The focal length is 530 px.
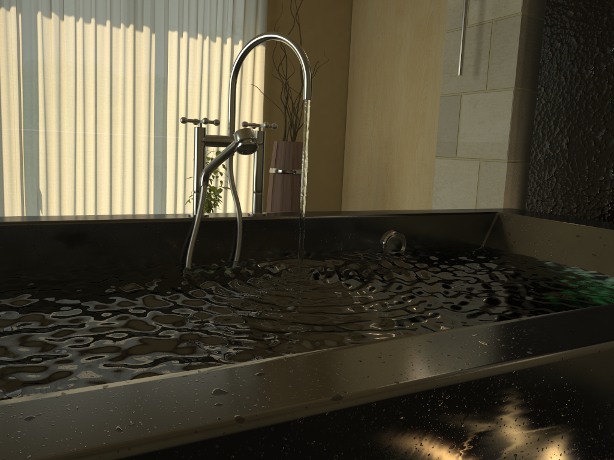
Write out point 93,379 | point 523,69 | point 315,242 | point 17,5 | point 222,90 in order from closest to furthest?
point 93,379
point 315,242
point 523,69
point 17,5
point 222,90

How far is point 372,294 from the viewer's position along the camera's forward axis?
1.10 meters

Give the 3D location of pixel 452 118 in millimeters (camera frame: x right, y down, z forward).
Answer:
(713, -505, 2605)

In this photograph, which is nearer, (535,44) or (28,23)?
(535,44)

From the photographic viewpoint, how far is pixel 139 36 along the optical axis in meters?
3.23

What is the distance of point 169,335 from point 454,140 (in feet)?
6.84

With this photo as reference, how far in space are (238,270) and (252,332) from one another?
1.38 feet

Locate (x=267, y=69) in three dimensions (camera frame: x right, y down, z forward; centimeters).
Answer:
(-27, -106, 370)

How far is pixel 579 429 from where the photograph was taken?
540 millimetres

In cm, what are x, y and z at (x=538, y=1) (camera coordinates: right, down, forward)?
(99, -94, 227)

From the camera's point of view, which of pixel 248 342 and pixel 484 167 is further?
pixel 484 167

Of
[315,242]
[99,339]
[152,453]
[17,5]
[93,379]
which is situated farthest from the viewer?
[17,5]

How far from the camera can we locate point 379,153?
12.1ft

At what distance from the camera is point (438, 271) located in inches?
53.8

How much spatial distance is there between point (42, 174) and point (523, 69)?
8.66 feet

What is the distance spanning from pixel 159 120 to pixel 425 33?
5.71 feet

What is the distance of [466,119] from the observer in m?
2.52

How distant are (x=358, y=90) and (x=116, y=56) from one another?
5.51 ft

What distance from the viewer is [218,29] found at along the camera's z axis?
3.47 meters

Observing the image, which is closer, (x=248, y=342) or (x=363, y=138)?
(x=248, y=342)

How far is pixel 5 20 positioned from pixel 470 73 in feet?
8.15

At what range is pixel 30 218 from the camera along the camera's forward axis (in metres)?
1.20

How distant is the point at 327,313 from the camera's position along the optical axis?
963 mm
